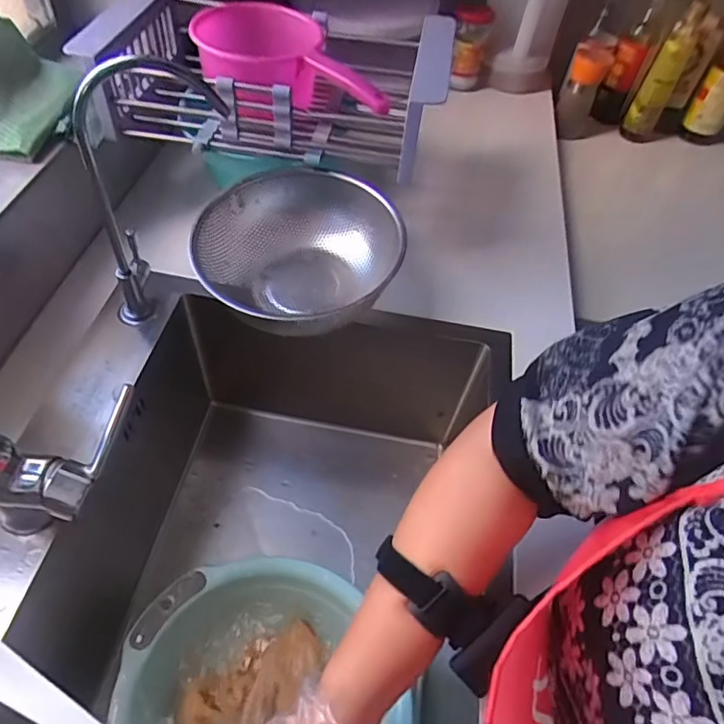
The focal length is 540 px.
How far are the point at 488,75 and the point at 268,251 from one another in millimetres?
582

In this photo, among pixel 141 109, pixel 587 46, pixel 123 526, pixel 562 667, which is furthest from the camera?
pixel 587 46

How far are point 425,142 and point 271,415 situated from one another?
17.76 inches

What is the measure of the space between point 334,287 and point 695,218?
2.615ft

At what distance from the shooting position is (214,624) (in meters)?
0.555

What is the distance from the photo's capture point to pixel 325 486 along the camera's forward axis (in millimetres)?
704

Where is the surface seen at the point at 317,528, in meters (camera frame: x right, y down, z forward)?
(-0.057, 0.213, 0.662)

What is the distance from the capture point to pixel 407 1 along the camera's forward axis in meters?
0.975

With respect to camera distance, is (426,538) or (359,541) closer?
(426,538)

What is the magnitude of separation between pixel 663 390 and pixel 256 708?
469 millimetres

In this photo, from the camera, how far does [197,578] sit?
1.702 feet

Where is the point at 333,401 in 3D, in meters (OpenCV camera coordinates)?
(-0.039, 0.055, 0.706)

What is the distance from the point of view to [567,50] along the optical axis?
0.939 m

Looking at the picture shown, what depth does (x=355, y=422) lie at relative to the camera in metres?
0.737

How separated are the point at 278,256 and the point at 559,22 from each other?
61.0 cm

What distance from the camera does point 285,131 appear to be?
0.584 m

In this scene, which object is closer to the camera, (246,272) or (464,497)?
(464,497)

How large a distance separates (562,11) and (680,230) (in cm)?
45.9

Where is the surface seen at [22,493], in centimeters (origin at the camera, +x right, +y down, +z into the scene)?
(-24.9, 9.7, 37.7)

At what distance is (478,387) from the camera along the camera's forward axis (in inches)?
25.83

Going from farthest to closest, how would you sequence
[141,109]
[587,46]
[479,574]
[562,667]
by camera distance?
1. [587,46]
2. [141,109]
3. [479,574]
4. [562,667]

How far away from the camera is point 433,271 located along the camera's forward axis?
720 mm
